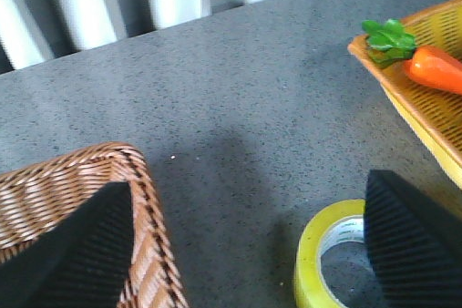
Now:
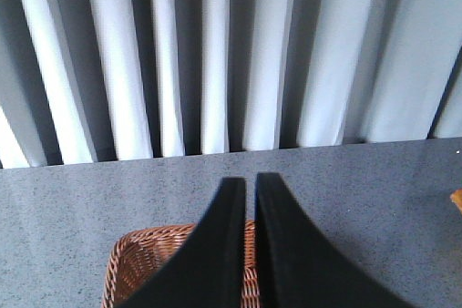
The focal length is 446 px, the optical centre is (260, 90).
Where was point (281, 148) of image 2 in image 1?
[130, 36]
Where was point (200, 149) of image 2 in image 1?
[9, 64]
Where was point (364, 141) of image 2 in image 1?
[241, 4]
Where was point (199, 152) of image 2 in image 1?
[9, 68]
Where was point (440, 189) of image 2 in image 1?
[337, 41]
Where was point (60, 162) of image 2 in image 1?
out of view
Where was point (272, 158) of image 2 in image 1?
[117, 52]
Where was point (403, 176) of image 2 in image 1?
[291, 37]
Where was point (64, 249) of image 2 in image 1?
out of view
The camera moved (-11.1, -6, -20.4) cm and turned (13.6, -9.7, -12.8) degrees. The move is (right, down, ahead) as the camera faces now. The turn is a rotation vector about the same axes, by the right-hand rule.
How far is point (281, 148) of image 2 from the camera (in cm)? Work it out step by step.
Same point in image 1: (130, 36)
Lens distortion: small
Without the rotation = (130, 36) rotated by (-13.6, 9.7, 12.8) degrees = (212, 124)
Disparity in x = 212 − 281 = -69 px
Pixels from centre = 212 − 260 = -48 px
Depth = (focal length × move right − pixels from centre × move ahead) ÷ disparity = (446 × (-11.1) − (-48) × (-20.4)) ÷ (-69) = (-4950.6 − 979.2) ÷ (-69) = -5929.8 ÷ (-69) = 85.9 cm
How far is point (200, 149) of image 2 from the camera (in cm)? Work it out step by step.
Same point in image 1: (9, 64)
Lens distortion: small
Without the rotation = (9, 64) rotated by (-13.6, 9.7, 12.8) degrees = (100, 125)
Disparity in x = 100 − 200 = -100 px
Pixels from centre = 100 − 260 = -160 px
Depth = (focal length × move right − pixels from centre × move ahead) ÷ disparity = (446 × (-11.1) − (-160) × (-20.4)) ÷ (-100) = (-4950.6 − 3264) ÷ (-100) = -8214.6 ÷ (-100) = 82.1 cm
